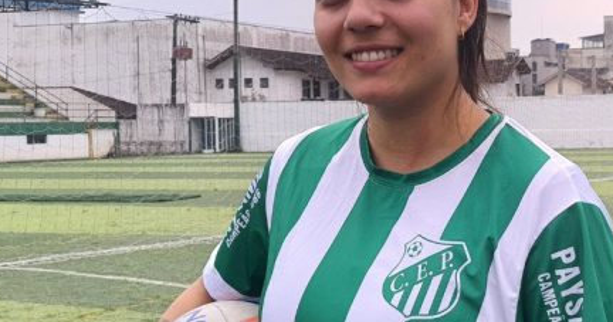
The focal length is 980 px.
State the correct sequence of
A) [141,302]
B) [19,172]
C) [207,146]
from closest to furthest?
[141,302] < [19,172] < [207,146]

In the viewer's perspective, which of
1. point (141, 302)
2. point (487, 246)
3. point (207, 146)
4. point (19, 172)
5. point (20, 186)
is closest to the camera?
point (487, 246)

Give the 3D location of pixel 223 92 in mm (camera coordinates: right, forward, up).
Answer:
(-3784, 45259, 3123)

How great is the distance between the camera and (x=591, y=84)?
73.0 m

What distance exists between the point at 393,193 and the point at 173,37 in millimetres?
41953

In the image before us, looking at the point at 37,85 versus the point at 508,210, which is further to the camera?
the point at 37,85

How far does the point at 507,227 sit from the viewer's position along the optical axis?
1.56 metres

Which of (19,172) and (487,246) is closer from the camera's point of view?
(487,246)

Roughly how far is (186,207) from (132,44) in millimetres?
31367

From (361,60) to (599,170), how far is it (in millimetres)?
20291

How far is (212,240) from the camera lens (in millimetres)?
10468

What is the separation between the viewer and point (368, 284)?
165 cm

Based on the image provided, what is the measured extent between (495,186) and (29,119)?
1368 inches

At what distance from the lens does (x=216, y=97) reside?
4542 centimetres

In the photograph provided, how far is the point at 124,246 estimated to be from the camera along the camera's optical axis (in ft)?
33.7

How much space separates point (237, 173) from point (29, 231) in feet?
37.1

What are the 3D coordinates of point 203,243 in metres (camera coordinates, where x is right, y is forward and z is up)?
(-1.05, 10.27, -0.84)

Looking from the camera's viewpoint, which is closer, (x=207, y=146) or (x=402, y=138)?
(x=402, y=138)

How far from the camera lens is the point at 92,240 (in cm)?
1088

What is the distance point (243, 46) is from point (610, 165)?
26312 mm

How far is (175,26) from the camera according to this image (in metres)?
43.3

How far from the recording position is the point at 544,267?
4.91ft

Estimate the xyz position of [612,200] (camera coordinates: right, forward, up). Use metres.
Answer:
(4.48, 14.17, -0.59)
